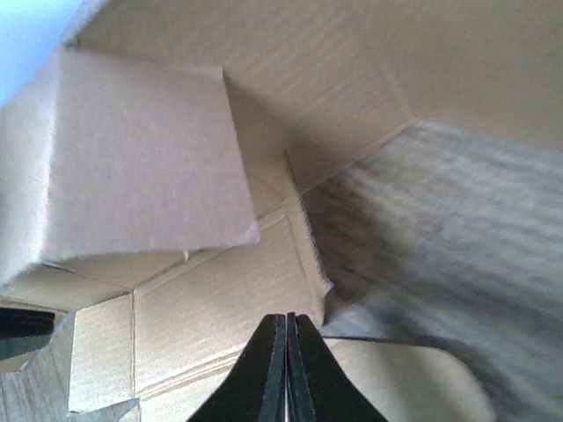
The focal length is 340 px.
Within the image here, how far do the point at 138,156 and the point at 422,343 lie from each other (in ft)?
0.329

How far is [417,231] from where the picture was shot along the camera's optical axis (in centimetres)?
12.2

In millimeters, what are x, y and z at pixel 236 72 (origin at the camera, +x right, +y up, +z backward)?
(-13, 41, -100)

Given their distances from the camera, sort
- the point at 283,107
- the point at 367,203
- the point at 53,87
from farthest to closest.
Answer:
the point at 367,203 > the point at 283,107 > the point at 53,87

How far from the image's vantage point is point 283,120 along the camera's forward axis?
4.70 inches

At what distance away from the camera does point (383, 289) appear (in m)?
0.122

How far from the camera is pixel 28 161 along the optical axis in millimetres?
76

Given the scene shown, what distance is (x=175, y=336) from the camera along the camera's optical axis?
0.169 m

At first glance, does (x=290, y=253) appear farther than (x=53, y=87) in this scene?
Yes

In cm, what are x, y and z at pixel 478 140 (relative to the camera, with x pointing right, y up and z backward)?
(7.1, 2.5, -12.2)

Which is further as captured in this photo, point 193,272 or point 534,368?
point 193,272

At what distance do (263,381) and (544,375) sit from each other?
80 millimetres

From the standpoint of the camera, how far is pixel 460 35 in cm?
9.0

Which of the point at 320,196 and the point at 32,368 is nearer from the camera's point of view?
the point at 320,196

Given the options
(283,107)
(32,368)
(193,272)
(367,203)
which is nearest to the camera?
(283,107)

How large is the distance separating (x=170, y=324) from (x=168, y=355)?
15 mm

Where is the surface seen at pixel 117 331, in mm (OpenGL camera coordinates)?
(-93, -69, -194)

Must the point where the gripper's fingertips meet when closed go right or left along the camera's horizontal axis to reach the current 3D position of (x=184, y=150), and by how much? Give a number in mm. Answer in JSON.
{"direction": "left", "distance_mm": 24}

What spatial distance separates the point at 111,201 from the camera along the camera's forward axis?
69mm

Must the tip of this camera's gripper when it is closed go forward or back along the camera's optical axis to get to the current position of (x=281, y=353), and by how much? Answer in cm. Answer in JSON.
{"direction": "back", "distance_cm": 1.8}

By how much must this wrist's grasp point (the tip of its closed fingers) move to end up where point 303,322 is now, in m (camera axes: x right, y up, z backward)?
(0.004, 0.006, 0.009)

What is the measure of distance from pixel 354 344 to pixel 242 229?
71 mm

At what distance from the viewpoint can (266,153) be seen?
0.131 m

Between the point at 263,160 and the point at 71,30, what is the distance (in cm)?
7.2

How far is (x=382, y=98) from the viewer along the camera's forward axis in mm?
124

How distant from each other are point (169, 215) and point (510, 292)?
0.326 feet

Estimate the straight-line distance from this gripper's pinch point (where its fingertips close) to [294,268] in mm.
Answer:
51
